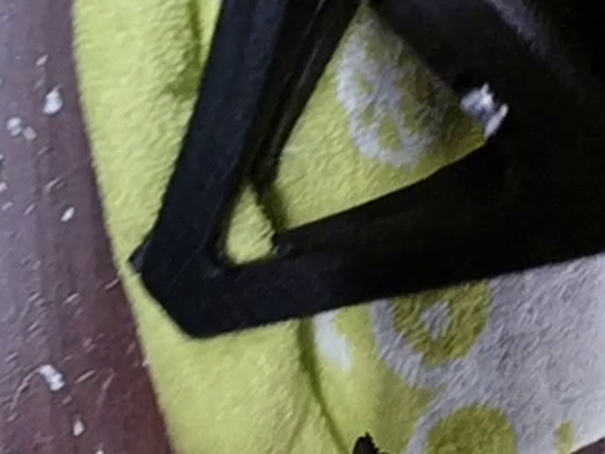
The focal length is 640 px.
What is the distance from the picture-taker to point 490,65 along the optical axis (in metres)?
0.065

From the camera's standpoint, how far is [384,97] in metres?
0.120

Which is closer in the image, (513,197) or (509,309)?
(513,197)

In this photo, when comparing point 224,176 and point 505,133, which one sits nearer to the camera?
point 505,133

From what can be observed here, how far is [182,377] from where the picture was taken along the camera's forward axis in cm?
10.5

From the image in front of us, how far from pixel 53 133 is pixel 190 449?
2.55 inches

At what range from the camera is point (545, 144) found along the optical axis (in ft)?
0.213

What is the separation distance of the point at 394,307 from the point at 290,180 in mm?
32

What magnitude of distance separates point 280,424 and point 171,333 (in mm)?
25

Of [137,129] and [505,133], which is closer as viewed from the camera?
[505,133]

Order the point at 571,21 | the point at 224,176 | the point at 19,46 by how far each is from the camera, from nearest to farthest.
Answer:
the point at 571,21 → the point at 224,176 → the point at 19,46

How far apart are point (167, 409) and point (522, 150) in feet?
0.243

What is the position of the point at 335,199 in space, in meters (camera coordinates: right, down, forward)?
(0.006, -0.005, 0.120)

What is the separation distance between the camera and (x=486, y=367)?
13.1 centimetres

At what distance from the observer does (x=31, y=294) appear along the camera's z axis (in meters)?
0.122

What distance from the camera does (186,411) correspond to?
106 millimetres

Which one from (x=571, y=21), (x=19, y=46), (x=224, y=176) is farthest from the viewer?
(x=19, y=46)

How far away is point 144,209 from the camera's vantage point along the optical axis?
0.099m

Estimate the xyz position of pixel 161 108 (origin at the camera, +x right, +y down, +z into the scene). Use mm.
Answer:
(-21, -18, 94)

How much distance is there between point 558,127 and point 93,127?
0.228ft

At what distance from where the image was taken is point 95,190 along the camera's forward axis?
0.121 m

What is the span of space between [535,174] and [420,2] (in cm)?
2.3

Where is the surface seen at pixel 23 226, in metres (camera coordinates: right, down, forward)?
(-0.055, 0.001, 0.119)
